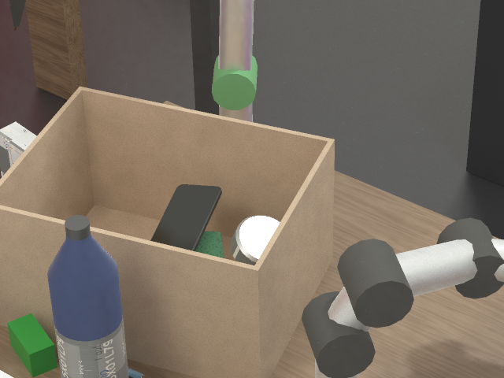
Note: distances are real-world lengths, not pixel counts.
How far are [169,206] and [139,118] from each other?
0.16 meters

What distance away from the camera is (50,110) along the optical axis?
12.484ft

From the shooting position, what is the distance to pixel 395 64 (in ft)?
12.94

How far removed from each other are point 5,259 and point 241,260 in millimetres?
325

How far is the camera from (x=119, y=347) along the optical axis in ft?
6.23

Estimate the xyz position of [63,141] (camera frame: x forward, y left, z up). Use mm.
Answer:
(2170, 276, 70)

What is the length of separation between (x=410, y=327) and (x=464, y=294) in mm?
155

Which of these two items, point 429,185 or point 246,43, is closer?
point 246,43

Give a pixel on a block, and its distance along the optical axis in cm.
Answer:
[32, 345], 201.8 cm

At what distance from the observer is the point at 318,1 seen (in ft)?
13.82

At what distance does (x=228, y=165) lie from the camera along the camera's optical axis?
2.17m

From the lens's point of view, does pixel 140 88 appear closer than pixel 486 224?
No

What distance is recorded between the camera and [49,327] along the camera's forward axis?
6.816 feet

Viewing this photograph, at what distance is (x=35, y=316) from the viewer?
2.08 m

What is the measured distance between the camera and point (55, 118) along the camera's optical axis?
7.007 feet

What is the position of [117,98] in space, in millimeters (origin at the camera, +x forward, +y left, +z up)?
(2177, 197, 133)

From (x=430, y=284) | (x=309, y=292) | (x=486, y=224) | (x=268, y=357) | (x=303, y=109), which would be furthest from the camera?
(x=303, y=109)

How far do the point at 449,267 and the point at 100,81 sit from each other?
2.16m
